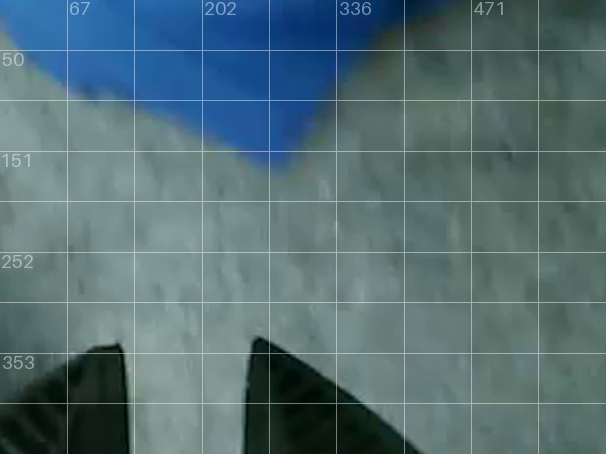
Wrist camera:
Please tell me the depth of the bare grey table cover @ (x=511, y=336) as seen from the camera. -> Estimated at 24.8 cm.
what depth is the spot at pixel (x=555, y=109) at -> About 24.5 cm from the camera.
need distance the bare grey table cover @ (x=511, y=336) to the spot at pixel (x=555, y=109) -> Around 5.9 cm, point to point.
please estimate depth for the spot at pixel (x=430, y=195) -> That's 24.6 cm.
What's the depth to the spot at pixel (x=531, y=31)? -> About 24.4 cm.
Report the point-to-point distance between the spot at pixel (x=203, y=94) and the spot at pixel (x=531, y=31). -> Roughly 8.5 cm.
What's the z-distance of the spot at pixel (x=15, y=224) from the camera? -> Its depth is about 24.2 cm.
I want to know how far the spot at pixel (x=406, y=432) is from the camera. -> Its depth is about 24.8 cm.
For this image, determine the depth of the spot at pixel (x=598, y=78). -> I'd estimate 24.5 cm.
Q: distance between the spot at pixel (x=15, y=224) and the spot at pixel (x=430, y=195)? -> Roughly 11.0 cm.
